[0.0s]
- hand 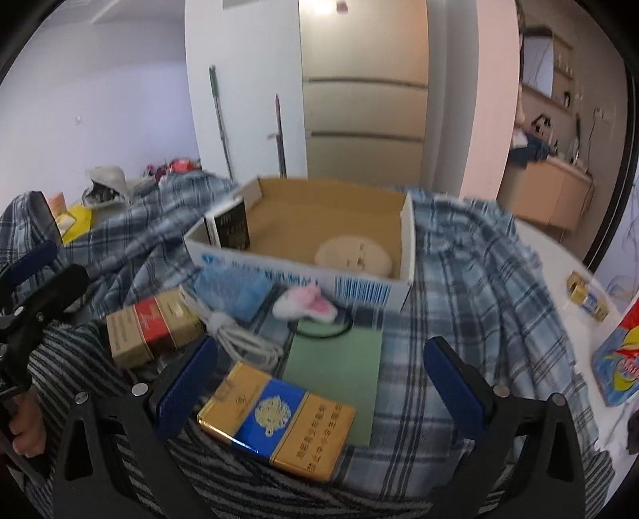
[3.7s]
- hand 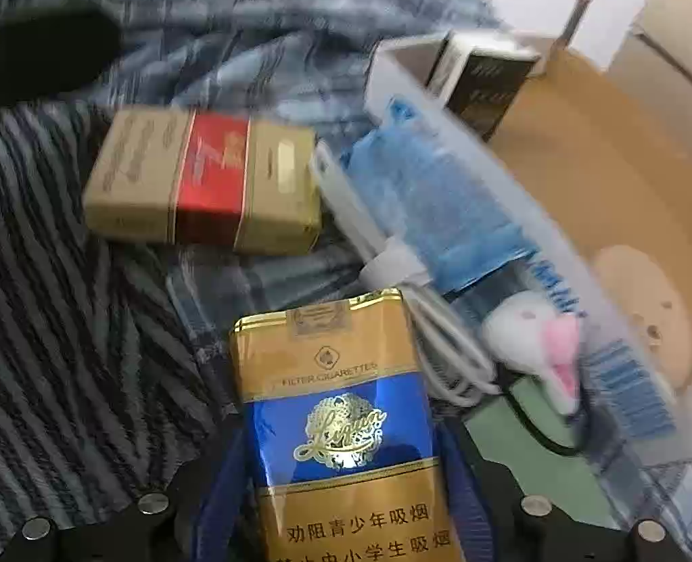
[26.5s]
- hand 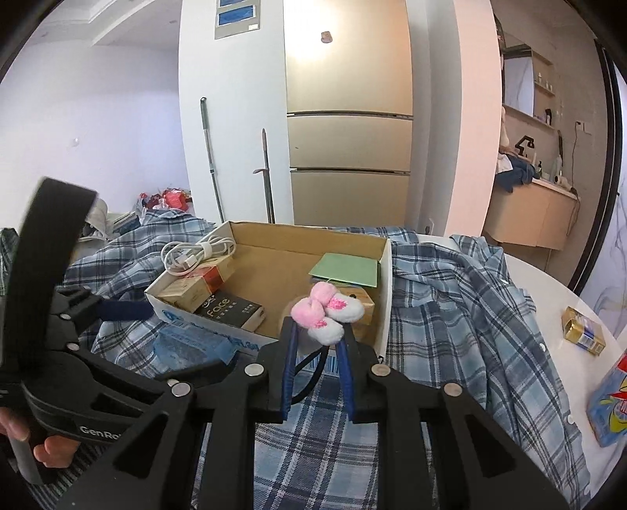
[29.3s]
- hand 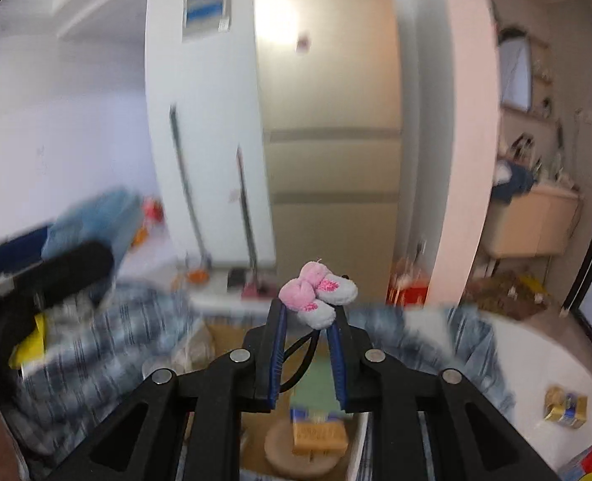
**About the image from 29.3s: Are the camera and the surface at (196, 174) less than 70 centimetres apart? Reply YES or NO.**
NO.

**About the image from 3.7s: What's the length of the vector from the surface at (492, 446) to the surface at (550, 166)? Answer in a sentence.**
The distance is about 17.2 centimetres.

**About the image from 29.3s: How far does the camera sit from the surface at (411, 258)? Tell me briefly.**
147.8 centimetres, roughly.

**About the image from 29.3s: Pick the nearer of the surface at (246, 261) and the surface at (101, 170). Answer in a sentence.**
I'd say the surface at (246, 261).

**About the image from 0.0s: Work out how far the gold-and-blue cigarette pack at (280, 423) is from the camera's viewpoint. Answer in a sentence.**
It's about 11.9 centimetres away.

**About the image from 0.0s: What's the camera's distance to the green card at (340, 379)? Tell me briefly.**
Around 16.4 centimetres.

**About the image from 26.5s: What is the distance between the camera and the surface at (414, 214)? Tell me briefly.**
Looks like 152.6 centimetres.

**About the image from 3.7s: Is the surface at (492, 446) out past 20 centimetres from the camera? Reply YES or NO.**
NO.

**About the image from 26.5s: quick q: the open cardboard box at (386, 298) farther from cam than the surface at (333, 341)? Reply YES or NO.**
YES.

